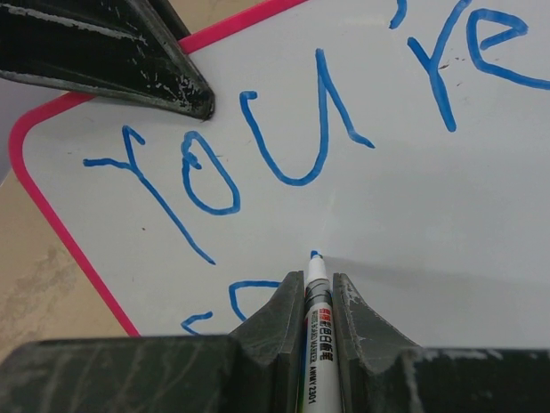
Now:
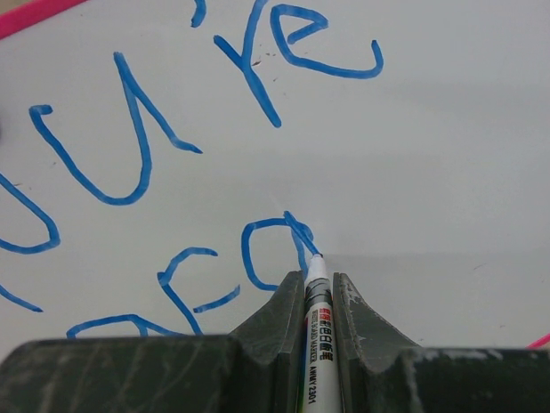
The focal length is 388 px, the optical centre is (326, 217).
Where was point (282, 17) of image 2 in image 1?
[480, 22]
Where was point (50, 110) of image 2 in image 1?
[255, 96]
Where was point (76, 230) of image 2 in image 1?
[255, 201]
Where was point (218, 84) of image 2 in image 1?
[403, 84]
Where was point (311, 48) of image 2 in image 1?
[504, 55]
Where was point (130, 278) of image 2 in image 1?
[288, 250]
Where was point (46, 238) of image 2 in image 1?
[230, 204]
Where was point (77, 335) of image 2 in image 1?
[237, 290]
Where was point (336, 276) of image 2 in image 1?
on the gripper
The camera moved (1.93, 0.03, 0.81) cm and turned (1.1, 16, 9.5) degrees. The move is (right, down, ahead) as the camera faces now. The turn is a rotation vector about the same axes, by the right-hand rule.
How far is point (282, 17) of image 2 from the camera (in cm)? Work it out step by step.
Match in image 1: (480, 22)
Lens distortion: small
Without the rotation = (480, 22) rotated by (-1.1, -16, -9.5) degrees = (333, 29)
Disparity in x = 333 - 282 = 51 px
Pixels from centre = 333 - 326 = 7 px
Depth = (focal length * move right - pixels from centre * move ahead) / disparity = (388 * 1.93 - 7 * 0.81) / 51 = (748.84 - 5.67) / 51 = 743.17 / 51 = 14.6 cm
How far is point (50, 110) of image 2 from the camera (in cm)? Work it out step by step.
Match in image 1: (255, 96)
Lens distortion: small
Without the rotation = (255, 96) rotated by (-1.1, -16, -9.5) degrees = (114, 116)
Disparity in x = 114 - 50 = 64 px
Pixels from centre = 114 - 326 = -212 px
Depth = (focal length * move right - pixels from centre * move ahead) / disparity = (388 * 1.93 - (-212) * 0.81) / 64 = (748.84 - (-171.72)) / 64 = 920.56 / 64 = 14.4 cm
